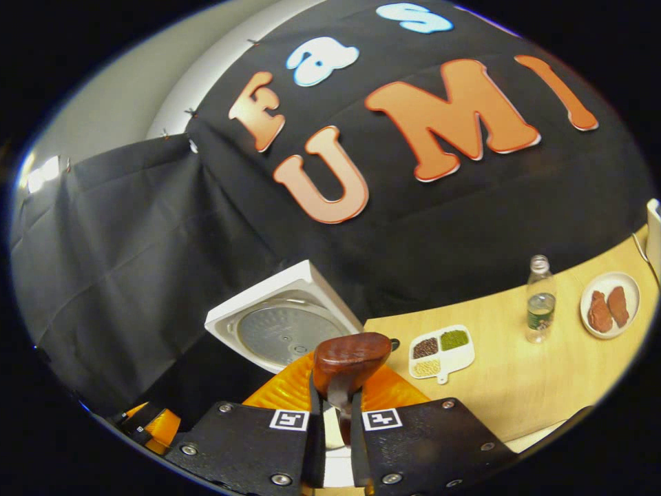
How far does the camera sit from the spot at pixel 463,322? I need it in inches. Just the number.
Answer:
18.7
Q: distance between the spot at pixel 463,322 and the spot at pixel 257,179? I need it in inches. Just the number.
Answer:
35.5
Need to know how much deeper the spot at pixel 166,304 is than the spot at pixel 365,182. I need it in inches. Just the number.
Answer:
5.5
